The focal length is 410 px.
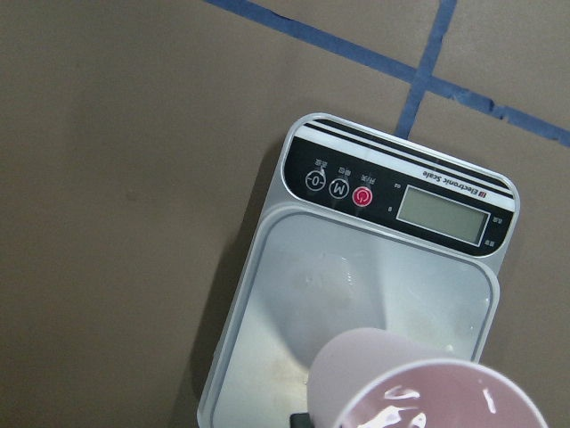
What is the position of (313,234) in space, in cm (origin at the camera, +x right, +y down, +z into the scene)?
(1.6, 1.0, 22.9)

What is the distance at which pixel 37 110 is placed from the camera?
9.65 inches

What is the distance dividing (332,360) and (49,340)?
0.176 m

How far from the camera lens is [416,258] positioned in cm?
23.4

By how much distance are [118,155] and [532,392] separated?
0.313m

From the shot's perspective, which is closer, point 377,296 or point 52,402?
point 377,296

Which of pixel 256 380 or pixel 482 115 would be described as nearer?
pixel 256 380

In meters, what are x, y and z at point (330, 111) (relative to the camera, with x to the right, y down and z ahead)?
(0.028, -0.065, 0.258)

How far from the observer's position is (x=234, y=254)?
260mm

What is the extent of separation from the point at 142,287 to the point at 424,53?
0.750 feet

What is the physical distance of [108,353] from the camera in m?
0.259

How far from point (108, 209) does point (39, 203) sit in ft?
0.133

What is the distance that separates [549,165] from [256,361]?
223mm

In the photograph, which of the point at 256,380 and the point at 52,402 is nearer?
the point at 256,380

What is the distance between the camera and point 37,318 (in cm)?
25.4

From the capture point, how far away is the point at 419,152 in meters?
0.245

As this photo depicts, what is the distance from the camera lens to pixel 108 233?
25.3 cm

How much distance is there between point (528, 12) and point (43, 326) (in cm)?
36.2

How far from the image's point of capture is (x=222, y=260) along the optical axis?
25.9 centimetres

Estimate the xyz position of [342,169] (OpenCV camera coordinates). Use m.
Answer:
(0.033, -0.027, 0.242)

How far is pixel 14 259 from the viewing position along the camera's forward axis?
250 millimetres
